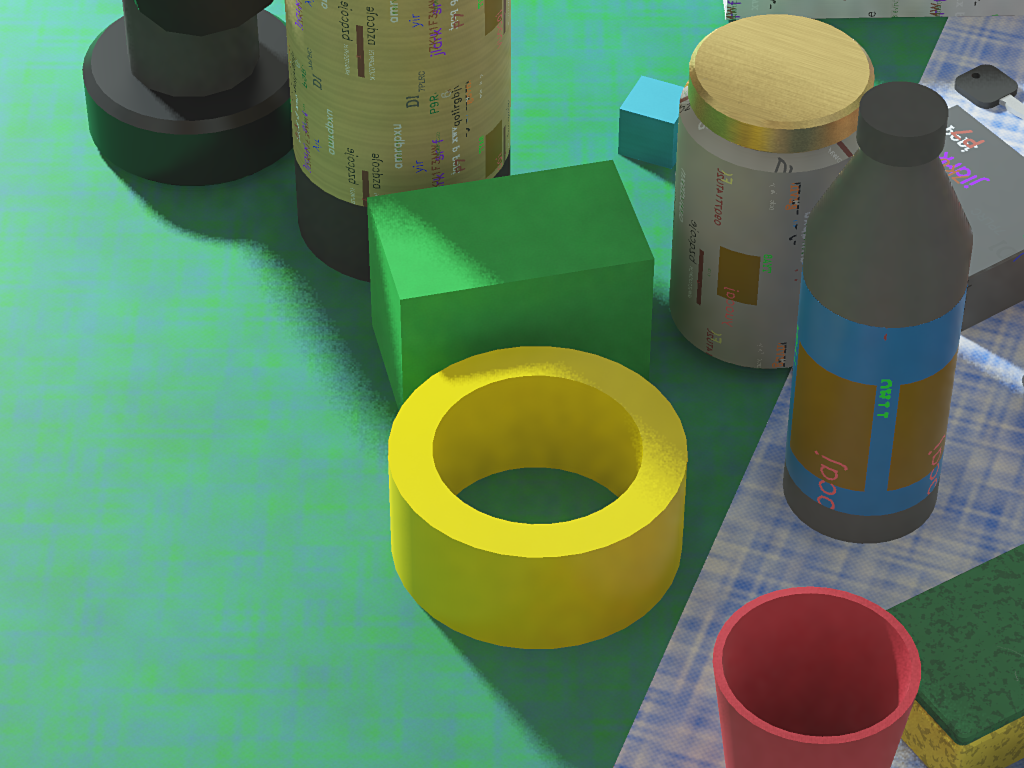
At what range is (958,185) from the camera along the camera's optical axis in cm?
123.4

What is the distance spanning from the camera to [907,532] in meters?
1.132

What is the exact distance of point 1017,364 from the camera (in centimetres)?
120.0

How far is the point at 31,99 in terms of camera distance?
4.332 feet

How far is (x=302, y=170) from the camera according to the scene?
1.223m

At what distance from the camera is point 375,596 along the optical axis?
111.1 centimetres

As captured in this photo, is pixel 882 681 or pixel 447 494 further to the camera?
pixel 447 494

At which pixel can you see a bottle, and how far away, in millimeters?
[878,327], 1055 millimeters

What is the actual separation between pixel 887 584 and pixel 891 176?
167 millimetres

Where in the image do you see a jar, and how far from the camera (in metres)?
(757, 177), 1.125 metres

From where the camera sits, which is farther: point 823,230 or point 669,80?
point 669,80

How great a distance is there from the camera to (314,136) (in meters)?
1.199

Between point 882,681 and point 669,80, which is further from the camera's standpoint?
point 669,80

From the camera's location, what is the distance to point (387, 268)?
1.148m

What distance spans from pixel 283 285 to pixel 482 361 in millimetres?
134

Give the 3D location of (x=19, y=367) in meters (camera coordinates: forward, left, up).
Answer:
(1.198, 0.193, 0.006)

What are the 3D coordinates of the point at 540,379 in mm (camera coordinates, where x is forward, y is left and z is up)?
(1127, -11, 2)

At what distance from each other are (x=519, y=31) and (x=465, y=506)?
344mm
